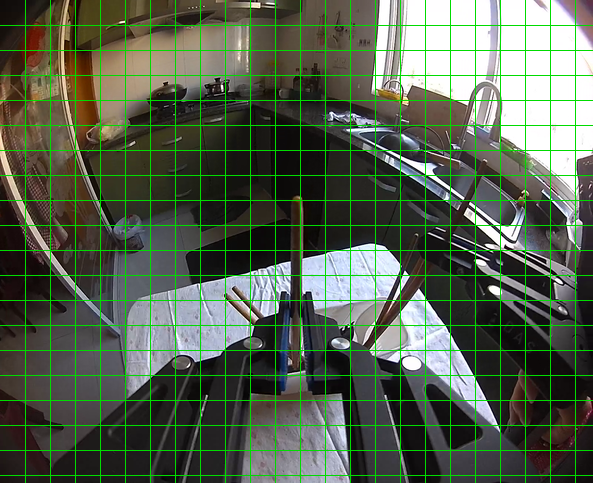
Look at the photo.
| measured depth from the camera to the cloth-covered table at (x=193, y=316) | 374 mm |
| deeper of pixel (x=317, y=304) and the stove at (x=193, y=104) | The stove at (x=193, y=104) |
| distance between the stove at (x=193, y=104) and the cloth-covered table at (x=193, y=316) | 1768 mm |
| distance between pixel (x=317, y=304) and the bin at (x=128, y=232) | 1528 mm |
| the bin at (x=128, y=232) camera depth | 1306 mm |
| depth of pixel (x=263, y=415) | 260 mm |
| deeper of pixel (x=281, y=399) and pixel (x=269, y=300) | Pixel (x=269, y=300) |
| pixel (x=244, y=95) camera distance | 1726 mm |
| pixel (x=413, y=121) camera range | 972 mm |
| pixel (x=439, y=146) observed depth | 812 mm |
